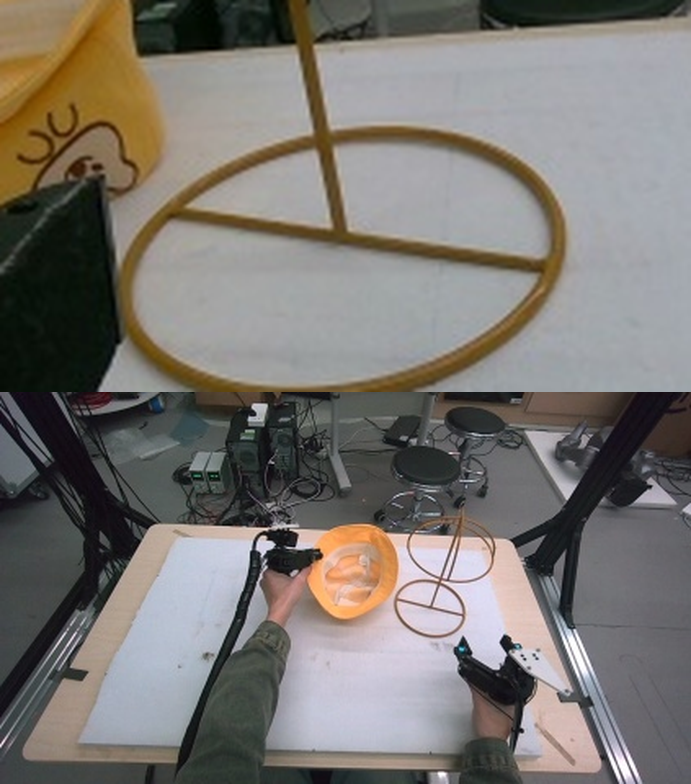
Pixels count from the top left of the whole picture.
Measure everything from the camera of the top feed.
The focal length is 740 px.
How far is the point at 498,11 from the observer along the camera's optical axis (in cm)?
113.5

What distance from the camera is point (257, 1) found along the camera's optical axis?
1747 millimetres

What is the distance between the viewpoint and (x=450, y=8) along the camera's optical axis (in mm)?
2478

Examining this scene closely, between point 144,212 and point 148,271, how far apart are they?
0.147 ft

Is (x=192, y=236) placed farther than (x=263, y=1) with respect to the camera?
No

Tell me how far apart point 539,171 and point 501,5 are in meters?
0.923

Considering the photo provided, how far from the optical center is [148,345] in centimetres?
23.0

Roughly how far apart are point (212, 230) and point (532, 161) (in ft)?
0.428

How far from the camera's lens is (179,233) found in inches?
11.51

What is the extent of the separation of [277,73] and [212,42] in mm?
1416

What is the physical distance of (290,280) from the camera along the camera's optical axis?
25.4cm

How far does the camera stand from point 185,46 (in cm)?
166.0

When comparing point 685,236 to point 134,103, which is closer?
point 685,236

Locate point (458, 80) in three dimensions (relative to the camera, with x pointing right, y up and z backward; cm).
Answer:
(5.8, 6.0, -37.9)

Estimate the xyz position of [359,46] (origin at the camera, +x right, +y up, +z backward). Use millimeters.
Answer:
(8, 90, -443)

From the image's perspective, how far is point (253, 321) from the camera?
0.239 metres

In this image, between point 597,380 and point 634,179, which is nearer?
point 597,380
